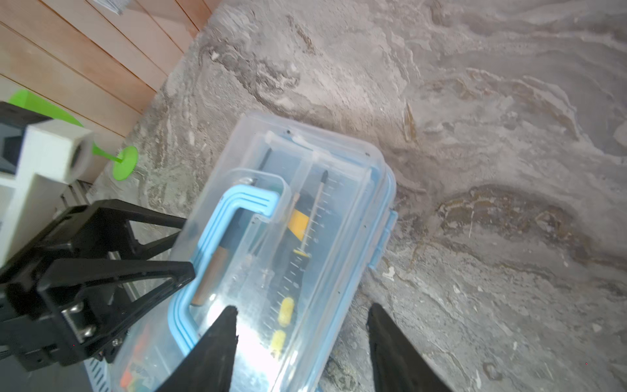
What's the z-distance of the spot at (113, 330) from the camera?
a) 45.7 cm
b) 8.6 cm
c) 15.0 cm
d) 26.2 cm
c)
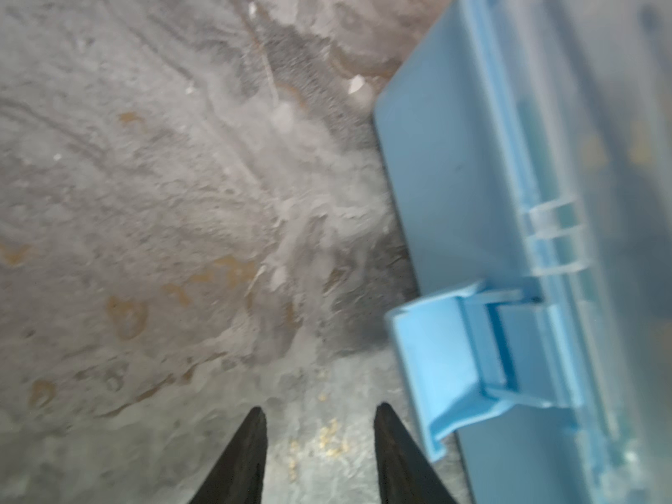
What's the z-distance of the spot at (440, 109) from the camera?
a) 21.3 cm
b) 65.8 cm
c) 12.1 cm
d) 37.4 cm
c)
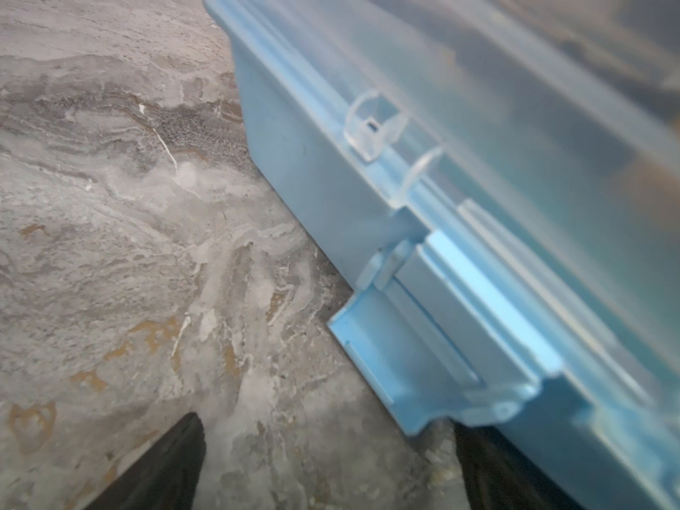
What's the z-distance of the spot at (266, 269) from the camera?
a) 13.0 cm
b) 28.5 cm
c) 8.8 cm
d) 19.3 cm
a)
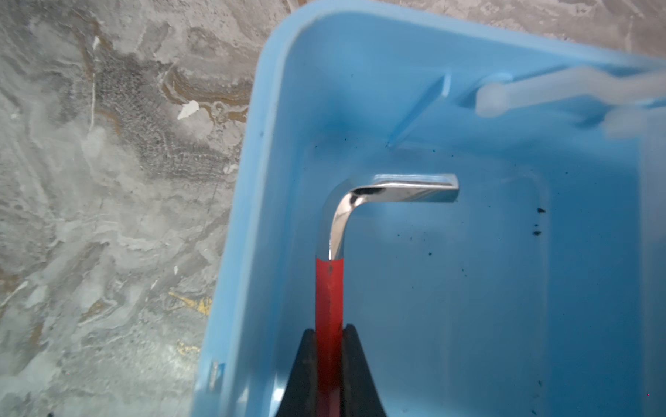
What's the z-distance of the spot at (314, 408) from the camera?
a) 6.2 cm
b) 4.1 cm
a)
